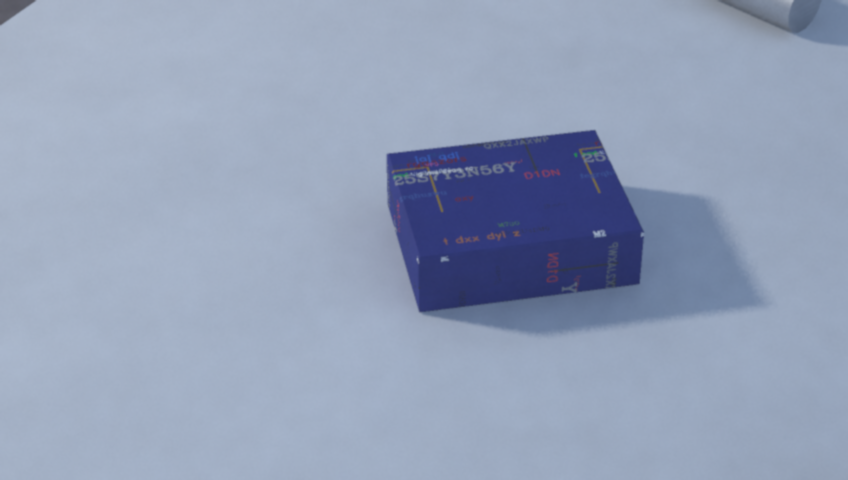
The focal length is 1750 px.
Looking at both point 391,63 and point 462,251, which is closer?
point 462,251

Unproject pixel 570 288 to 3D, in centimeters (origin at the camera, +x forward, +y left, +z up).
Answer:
(66.9, -5.6, -1.9)

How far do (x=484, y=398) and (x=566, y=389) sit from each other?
30mm

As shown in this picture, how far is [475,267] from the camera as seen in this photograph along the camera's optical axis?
654mm

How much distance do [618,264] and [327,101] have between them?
0.582 feet

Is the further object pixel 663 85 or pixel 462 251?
pixel 663 85

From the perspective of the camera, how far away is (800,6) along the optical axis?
0.81 meters

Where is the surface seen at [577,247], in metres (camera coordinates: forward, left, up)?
(0.658, -0.058, -0.003)

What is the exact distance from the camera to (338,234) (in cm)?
70.2

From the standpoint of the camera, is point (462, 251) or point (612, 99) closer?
point (462, 251)

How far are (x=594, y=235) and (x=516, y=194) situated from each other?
0.126 feet

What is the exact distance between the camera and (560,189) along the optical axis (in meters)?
0.68

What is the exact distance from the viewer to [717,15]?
0.84 metres

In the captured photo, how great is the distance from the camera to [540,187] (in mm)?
681

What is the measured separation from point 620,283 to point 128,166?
21.7cm

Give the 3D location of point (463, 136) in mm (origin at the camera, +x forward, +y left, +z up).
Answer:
(757, -17, 45)

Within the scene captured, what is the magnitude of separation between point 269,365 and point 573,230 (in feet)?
0.41

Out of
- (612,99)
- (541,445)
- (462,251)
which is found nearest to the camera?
(541,445)

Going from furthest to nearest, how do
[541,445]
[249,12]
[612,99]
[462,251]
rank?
[249,12], [612,99], [462,251], [541,445]

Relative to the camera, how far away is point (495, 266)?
656 millimetres

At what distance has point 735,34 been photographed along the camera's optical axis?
0.82 metres

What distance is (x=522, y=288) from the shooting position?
66.5 cm

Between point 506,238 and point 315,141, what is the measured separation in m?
0.13
